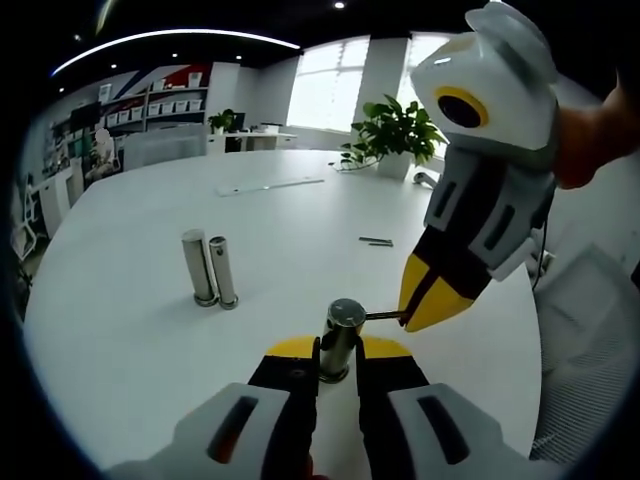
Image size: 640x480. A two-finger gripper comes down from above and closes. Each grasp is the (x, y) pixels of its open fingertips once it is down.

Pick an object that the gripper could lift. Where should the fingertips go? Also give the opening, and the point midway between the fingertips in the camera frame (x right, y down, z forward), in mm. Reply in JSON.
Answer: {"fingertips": [[173, 262], [255, 267]], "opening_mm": 76, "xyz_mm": [-100, 17, 150]}

